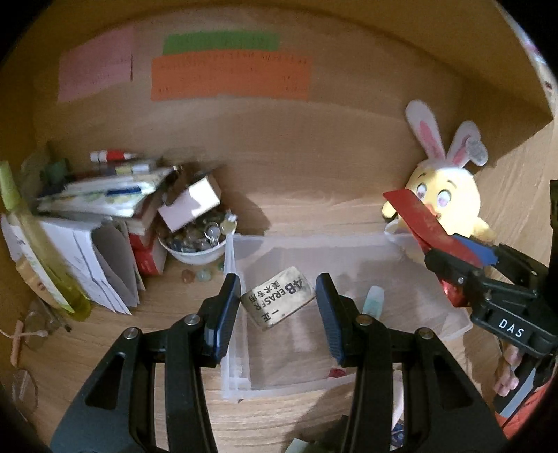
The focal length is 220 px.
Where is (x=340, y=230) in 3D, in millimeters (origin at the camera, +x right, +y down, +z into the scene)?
(118, 11, 401)

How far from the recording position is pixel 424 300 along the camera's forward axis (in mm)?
259

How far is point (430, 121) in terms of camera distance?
25.1 cm

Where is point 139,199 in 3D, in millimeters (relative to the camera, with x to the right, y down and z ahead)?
(-129, -24, 166)

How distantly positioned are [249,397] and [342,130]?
329 mm

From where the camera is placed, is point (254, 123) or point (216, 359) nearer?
point (216, 359)

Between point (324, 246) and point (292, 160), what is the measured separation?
0.469ft

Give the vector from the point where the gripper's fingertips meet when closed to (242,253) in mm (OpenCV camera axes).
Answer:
(-41, -3, 109)

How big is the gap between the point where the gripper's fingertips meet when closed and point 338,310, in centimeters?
5.5

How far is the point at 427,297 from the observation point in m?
0.264

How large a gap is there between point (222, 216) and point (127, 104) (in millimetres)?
212

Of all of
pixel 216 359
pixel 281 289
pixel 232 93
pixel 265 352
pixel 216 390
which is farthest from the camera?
pixel 232 93

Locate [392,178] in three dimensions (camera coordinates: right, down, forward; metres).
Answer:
(0.211, -0.087, 0.351)

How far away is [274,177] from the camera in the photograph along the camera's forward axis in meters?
0.313

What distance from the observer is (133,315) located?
0.666 feet

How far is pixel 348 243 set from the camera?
344 millimetres

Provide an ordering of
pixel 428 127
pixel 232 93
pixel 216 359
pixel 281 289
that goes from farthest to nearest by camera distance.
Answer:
pixel 428 127, pixel 232 93, pixel 281 289, pixel 216 359

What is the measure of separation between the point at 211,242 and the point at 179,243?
0.134 feet

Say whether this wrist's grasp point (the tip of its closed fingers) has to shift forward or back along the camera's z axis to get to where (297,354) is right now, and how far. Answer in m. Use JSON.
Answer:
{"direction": "forward", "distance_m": 0.069}

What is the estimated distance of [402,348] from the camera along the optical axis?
0.060 m

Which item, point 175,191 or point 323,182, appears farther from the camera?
point 323,182

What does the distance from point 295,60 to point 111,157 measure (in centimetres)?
27.8

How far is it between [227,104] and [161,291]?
256 millimetres

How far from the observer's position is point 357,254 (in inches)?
12.92

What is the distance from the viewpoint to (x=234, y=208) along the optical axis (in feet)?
1.085

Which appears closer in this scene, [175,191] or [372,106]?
[175,191]

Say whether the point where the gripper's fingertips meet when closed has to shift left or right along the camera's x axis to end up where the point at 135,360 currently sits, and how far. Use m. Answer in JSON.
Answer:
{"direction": "left", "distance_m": 0.047}
